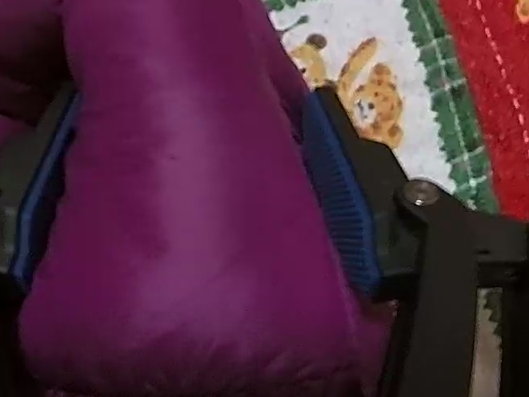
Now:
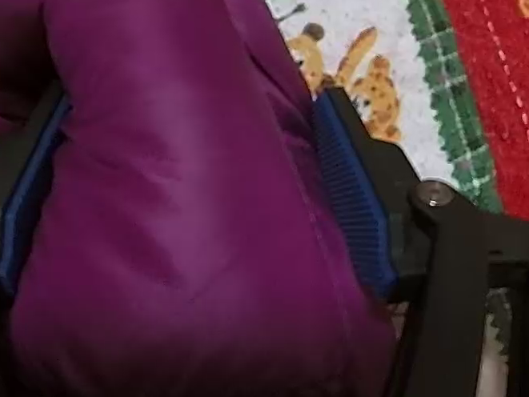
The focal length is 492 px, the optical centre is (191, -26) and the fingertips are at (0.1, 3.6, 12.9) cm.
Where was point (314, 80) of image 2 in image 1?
[315, 86]
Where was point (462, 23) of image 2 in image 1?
[461, 31]
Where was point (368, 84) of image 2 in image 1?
[371, 90]
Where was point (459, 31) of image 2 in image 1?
[458, 38]
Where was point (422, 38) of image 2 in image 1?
[421, 45]
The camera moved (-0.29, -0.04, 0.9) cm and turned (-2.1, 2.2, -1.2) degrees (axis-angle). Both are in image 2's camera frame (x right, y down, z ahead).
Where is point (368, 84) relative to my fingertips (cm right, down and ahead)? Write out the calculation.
Match in image 1: (371, 90)
Lens distortion: large, but it mostly cancels out here
Without the rotation = (371, 90) rotated by (2.1, -2.2, 1.2) degrees = (346, 73)
Disparity in x = 346 − 368 = -22 px
Pixels from centre = 346 − 191 = 155 px
Depth = (focal length × move right − pixels from centre × move ahead) ÷ disparity = (492 × (-0.29) − 155 × 0.9) ÷ (-22) = (-142.68 − 139.5) ÷ (-22) = -282.18 ÷ (-22) = 12.8 cm
Right of the camera ≈ 4.9 cm
Down from the camera ≈ 3.1 cm
From the fingertips = (right, down, depth) − fingertips = (4.9, 3.1, 12.8) − (0.1, 3.6, 12.9) = (4.8, -0.5, -0.1) cm
Is that point where the fingertips would close? maybe
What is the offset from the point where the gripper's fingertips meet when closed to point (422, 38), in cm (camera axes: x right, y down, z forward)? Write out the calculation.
Match in image 1: (421, 45)
Lens distortion: large, but it mostly cancels out here
Without the rotation = (421, 45) rotated by (2.1, -2.2, 1.2) degrees = (396, 30)
Disparity in x = 396 − 422 = -26 px
Pixels from centre = 396 − 191 = 205 px
Depth = (focal length × move right − pixels from centre × move ahead) ÷ disparity = (492 × (-0.29) − 205 × 0.9) ÷ (-26) = (-142.68 − 184.5) ÷ (-26) = -327.18 ÷ (-26) = 12.6 cm
Right of the camera ≈ 6.4 cm
Down from the camera ≈ 1.8 cm
From the fingertips = (right, down, depth) − fingertips = (6.4, 1.8, 12.6) − (0.1, 3.6, 12.9) = (6.3, -1.8, -0.3) cm
Is that point where the fingertips would close? no
